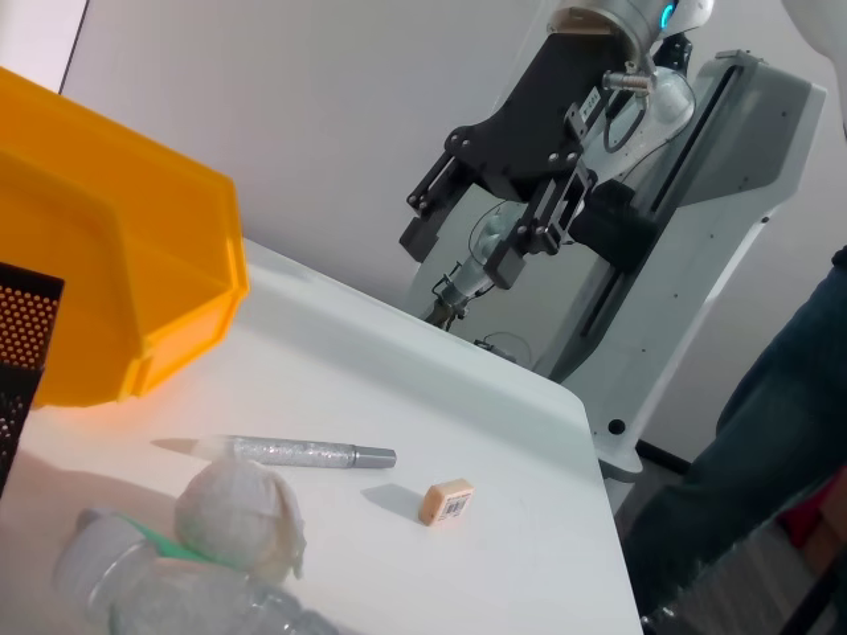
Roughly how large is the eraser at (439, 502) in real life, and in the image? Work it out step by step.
True size ≈ 3.6 cm
Edge pixels: (420, 510), (475, 489)
Apparent size = √((475 - 420)² + (510 - 489)²) = 59 px
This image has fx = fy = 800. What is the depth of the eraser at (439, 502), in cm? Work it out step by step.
Depth = focal length · true size / apparent size = 800 · 3.6 / 59 = 48.8 cm
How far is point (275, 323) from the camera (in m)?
0.64
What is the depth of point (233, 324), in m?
0.61
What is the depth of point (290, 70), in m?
0.80
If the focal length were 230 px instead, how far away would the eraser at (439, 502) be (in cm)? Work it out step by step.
Depth = focal length · true size / apparent size = 230 · 3.6 / 59 = 14.0 cm
